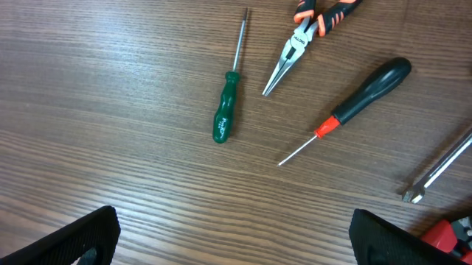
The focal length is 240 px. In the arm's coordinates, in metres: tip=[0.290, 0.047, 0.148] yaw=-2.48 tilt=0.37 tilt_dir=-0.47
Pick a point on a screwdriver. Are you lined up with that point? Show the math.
Screwdriver: at (387, 76)
Going straight down, the gripper lands at: (259, 150)
Error right in the image: about 0.111 m
Error up in the image: about 0.073 m
Image right, in the arm's axes = (cos(yaw), sin(yaw)) = (cos(-2.48), sin(-2.48)) = (-0.789, -0.614)
Image up, in the arm's axes = (-sin(yaw), cos(yaw)) = (0.614, -0.789)
Move = error right * image right + error up * image up = 0.111 * (-0.789, -0.614) + 0.073 * (0.614, -0.789) = (-0.043, -0.126) m
New position = tip + move = (0.290, 0.047) + (-0.043, -0.126) = (0.247, -0.079) m
Distance to move = sqrt((-0.043)^2 + (-0.126)^2) = 0.133 m
Lined up (within 0.02 m)? 0.133 >= 0.02, so no
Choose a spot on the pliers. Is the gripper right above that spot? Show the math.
Pliers: at (328, 19)
Going straight down, the gripper lands at: (259, 150)
Error right in the image: about 0.062 m
Error up in the image: about 0.125 m
Image right, in the arm's axes = (cos(yaw), sin(yaw)) = (cos(-2.48), sin(-2.48)) = (-0.789, -0.614)
Image up, in the arm's axes = (-sin(yaw), cos(yaw)) = (0.614, -0.789)
Move = error right * image right + error up * image up = 0.062 * (-0.789, -0.614) + 0.125 * (0.614, -0.789) = (0.028, -0.137) m
New position = tip + move = (0.290, 0.047) + (0.028, -0.137) = (0.318, -0.090) m
Distance to move = sqrt(0.028^2 + (-0.137)^2) = 0.140 m
Lined up (within 0.02 m)? 0.140 >= 0.02, so no
